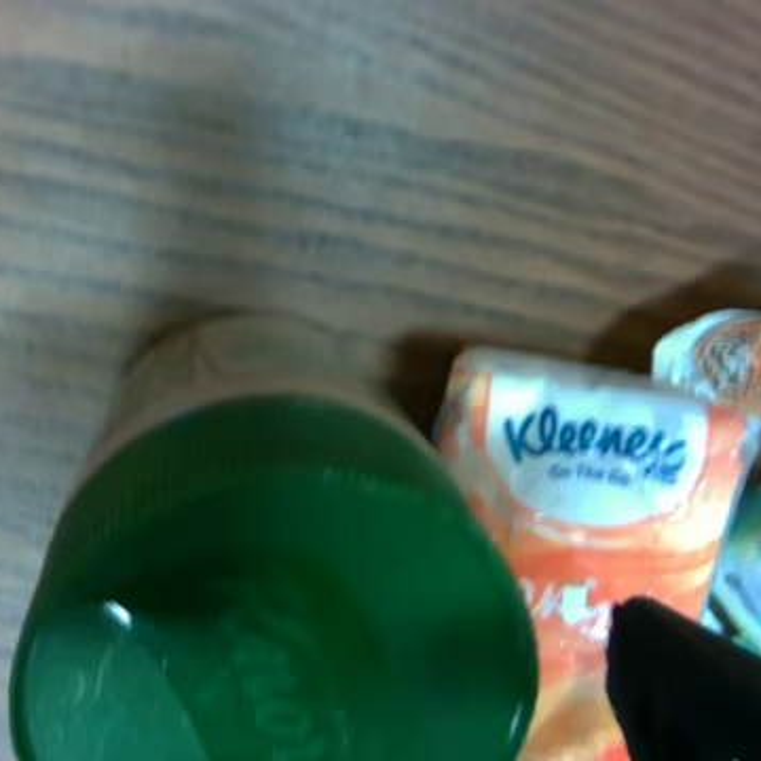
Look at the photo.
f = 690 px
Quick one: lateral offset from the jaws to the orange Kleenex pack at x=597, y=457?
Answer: Just about 2.1 in right.
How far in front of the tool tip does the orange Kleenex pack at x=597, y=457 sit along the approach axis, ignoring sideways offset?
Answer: 1.2 in in the pointing direction.
